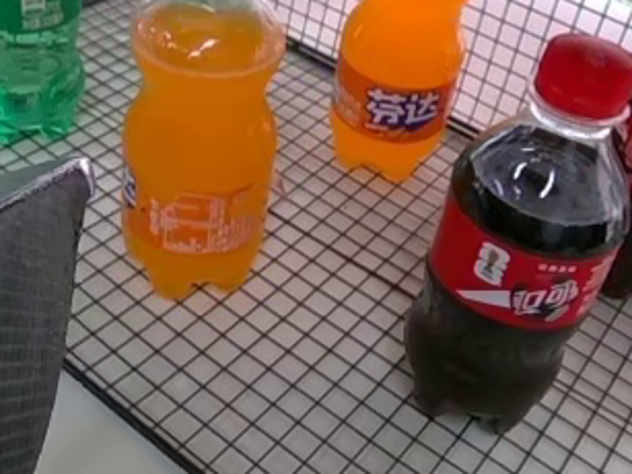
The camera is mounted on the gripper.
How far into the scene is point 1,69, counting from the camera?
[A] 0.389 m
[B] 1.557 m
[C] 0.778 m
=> [A]
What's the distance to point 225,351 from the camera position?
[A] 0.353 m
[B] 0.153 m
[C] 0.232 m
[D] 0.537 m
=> [A]
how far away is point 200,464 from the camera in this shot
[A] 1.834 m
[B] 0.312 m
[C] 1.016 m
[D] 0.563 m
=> [B]
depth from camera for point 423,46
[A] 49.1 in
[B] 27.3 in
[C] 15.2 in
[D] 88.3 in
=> [C]
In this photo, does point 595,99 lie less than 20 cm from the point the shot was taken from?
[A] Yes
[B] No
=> [B]
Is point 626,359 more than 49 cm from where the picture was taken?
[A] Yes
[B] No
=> [B]
